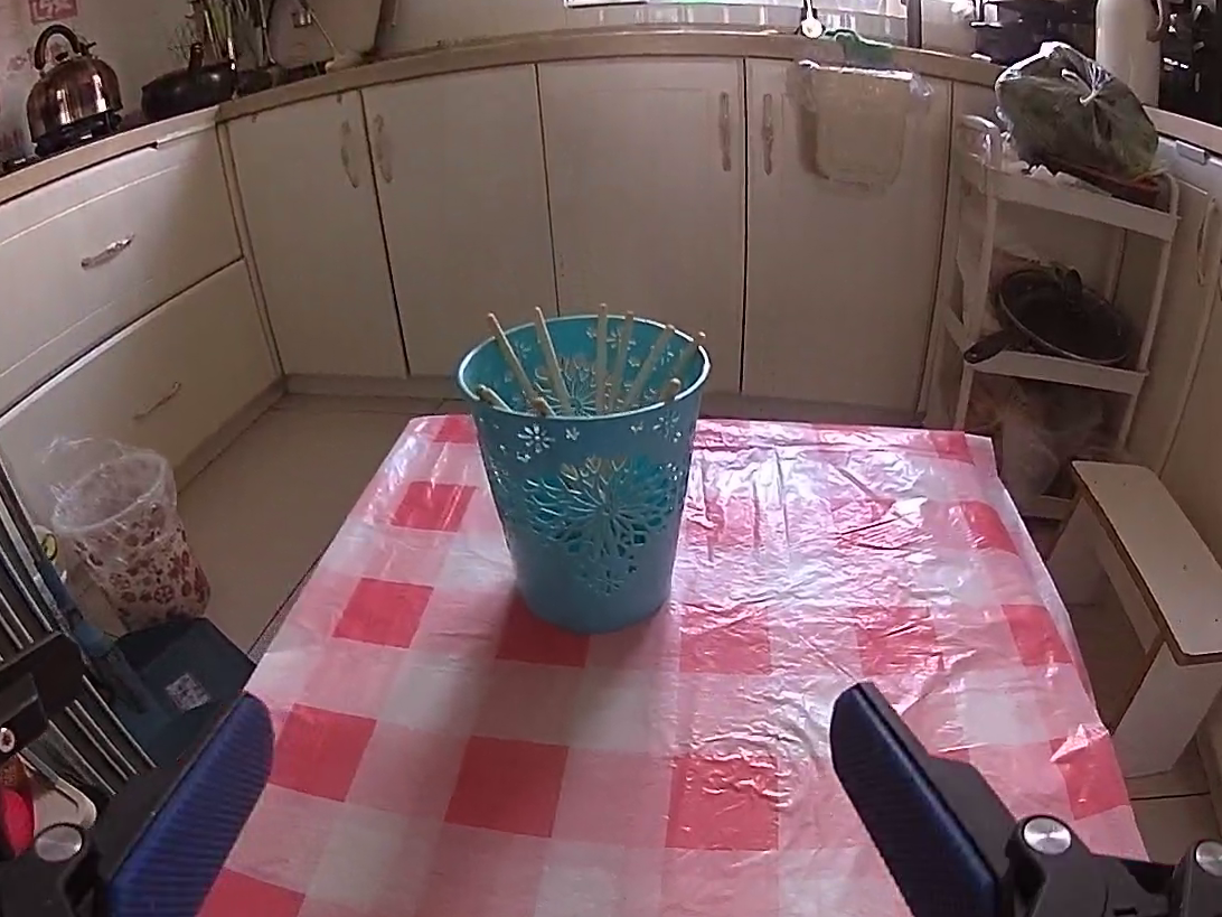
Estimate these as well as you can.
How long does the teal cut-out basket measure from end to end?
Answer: 0.19 m
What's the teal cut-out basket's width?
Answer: 0.11 m
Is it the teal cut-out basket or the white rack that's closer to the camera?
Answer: the teal cut-out basket
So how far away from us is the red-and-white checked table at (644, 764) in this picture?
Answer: 0.34 m
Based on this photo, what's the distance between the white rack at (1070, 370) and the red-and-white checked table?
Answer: 1.02 m
